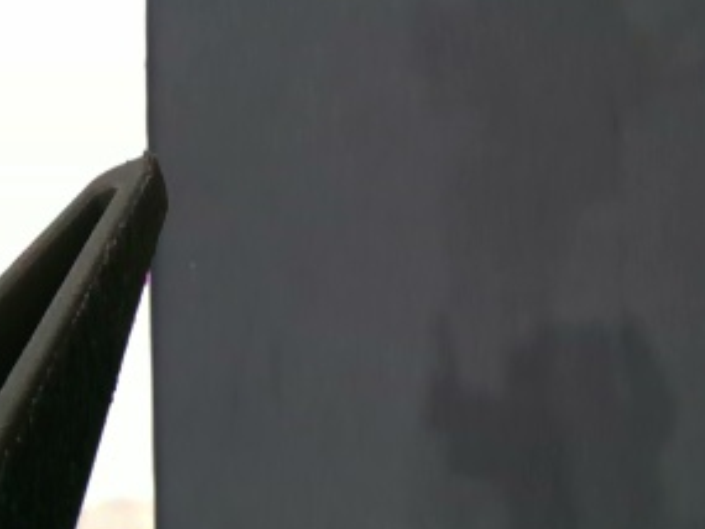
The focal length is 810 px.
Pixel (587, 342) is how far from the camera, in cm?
43.4
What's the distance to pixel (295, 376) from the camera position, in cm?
47.6
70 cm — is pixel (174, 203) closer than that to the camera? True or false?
true
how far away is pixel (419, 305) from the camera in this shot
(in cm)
45.8
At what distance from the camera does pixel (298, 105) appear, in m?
0.480
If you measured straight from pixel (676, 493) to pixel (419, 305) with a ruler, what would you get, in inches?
6.6
